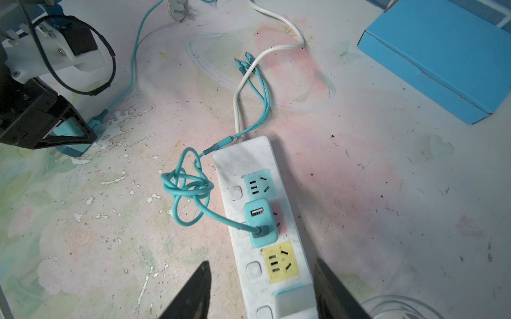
What's the fingertip-to-target distance if the target is the light-blue box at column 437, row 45?
[A] 37.8 cm
[B] 8.0 cm
[C] 82.2 cm
[D] 17.4 cm
A
Left of the end effector or right of it, where's the power strip?
[A] left
[B] right
B
How far forward of the tool tip is the power strip, along the tool axis?
[A] 3.8 cm
[B] 22.4 cm
[C] 6.8 cm
[D] 12.3 cm
C
Operator here: in the gripper camera, should I jog up or down to aim at the power strip?
[A] down
[B] up
A
